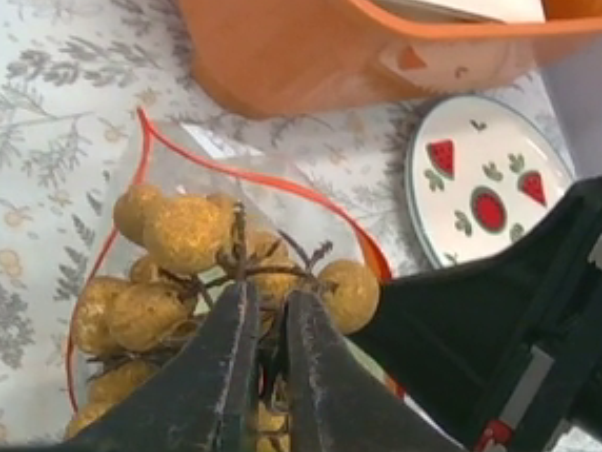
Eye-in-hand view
[INFO] the surface at (133, 137) distance from viewpoint: 532 mm.
[INFO] range to the surface at (57, 196): 489 mm.
[INFO] larger camera distance the surface at (377, 11) or the surface at (171, 284): The surface at (377, 11).
[INFO] depth of the surface at (135, 322): 223 mm.
[INFO] depth reading for the surface at (222, 95): 566 mm.
[INFO] 3D distance between the surface at (57, 196) and the surface at (158, 236): 292 mm.
